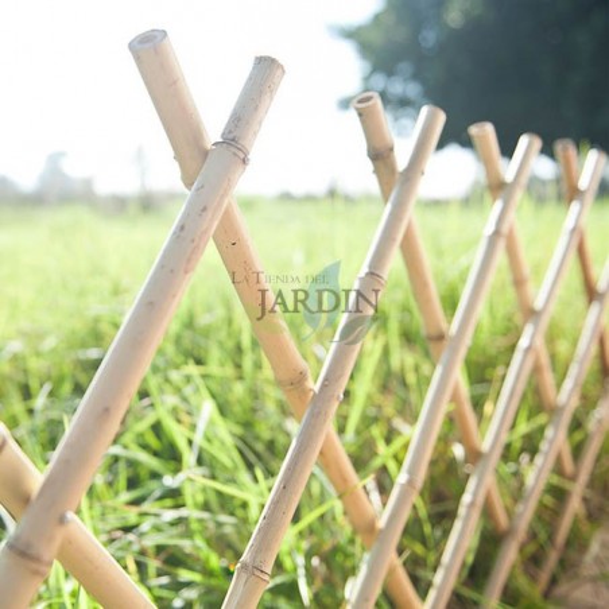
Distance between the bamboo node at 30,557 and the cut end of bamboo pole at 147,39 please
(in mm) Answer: 338
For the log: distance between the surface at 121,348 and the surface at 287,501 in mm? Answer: 212
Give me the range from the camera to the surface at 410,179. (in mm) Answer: 1082
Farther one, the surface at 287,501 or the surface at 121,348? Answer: surface at 287,501
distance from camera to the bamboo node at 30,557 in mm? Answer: 761
